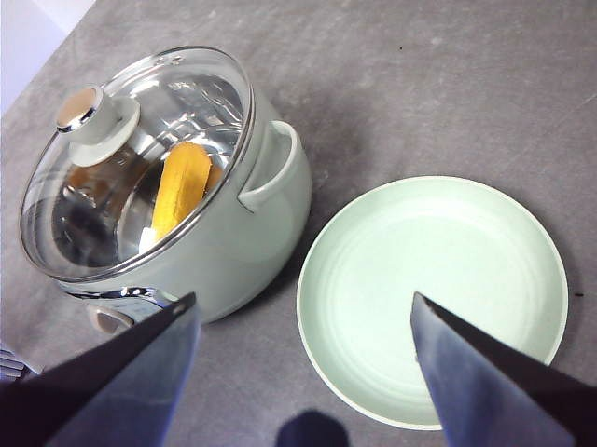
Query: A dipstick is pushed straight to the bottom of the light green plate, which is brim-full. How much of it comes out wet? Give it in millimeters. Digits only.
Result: 22
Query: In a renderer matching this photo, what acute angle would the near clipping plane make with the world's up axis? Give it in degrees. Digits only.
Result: 51
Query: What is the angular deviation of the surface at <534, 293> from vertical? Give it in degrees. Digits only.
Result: 61
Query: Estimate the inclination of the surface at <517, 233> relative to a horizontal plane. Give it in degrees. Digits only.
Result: 42
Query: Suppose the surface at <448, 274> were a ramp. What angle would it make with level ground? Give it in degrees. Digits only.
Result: 1
